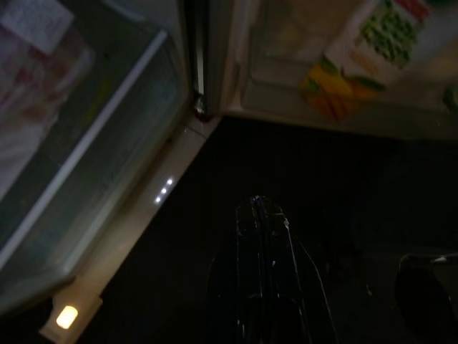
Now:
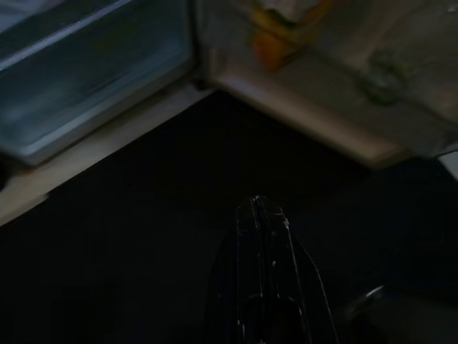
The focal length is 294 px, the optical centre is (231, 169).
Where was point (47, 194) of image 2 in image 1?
[101, 297]
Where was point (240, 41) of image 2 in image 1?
[300, 104]
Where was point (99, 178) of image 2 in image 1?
[147, 258]
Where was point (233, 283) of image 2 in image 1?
on the gripper
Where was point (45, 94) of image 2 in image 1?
[69, 214]
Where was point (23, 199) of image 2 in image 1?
[80, 313]
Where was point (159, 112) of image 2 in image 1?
[175, 163]
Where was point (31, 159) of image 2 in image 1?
[71, 275]
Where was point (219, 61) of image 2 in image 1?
[231, 95]
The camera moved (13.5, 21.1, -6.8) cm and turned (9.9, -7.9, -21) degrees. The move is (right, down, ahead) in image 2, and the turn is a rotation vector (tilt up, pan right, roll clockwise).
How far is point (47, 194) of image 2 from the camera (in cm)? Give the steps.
Same point in image 1: (101, 297)
Lens distortion: small
With the camera's turn undone = (101, 297) rotated by (-9.9, 7.9, 21) degrees = (92, 300)
Parallax in y = 300 − 194 = 106 px
Pixels from centre = 300 − 169 = 131 px
Depth = (focal length × move down − pixels from centre × move ahead) / parallax = (294 × 21.1 − 131 × (-6.8)) / 106 = (6203.4 − (-890.8)) / 106 = 7094.2 / 106 = 66.9 cm
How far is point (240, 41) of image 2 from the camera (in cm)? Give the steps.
Same point in image 1: (300, 104)
Lens distortion: small
With the camera's turn undone = (300, 104) rotated by (-9.9, 7.9, 21) degrees = (353, 190)
Parallax in y = 190 − 41 = 149 px
Pixels from centre = 190 − 169 = 21 px
Depth = (focal length × move down − pixels from centre × move ahead) / parallax = (294 × 21.1 − 21 × (-6.8)) / 149 = (6203.4 − (-142.8)) / 149 = 6346.2 / 149 = 42.6 cm
